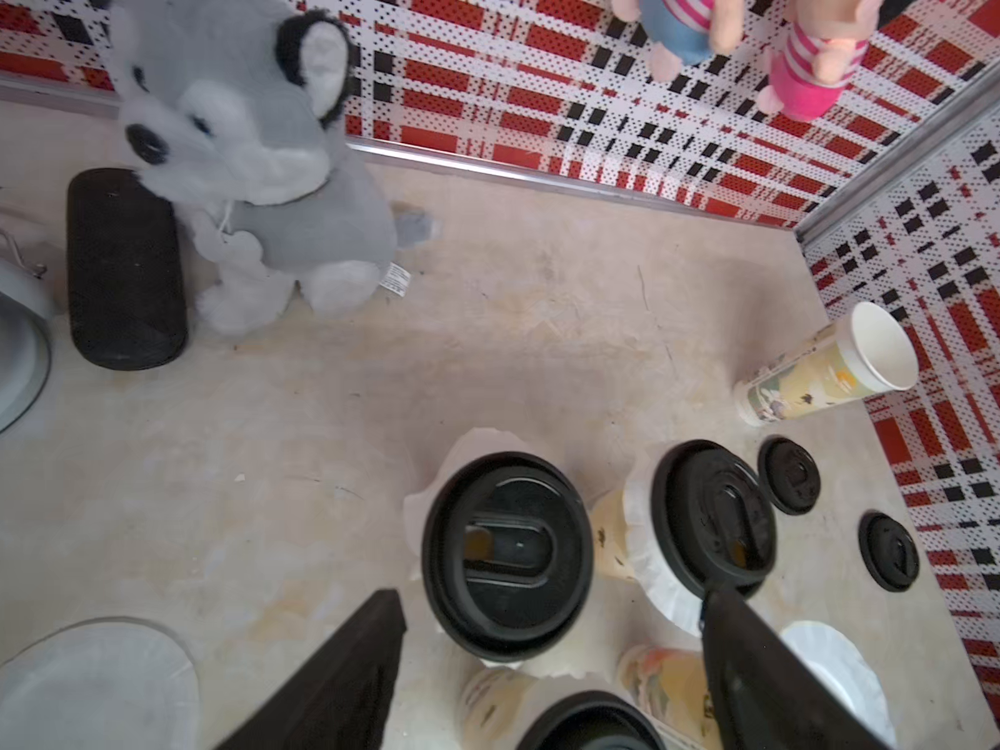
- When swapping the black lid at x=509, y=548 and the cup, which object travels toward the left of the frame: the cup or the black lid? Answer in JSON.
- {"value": "the cup"}
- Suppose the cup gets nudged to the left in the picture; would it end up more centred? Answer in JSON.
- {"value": "yes"}
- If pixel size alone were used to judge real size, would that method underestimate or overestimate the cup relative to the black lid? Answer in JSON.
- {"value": "underestimate"}
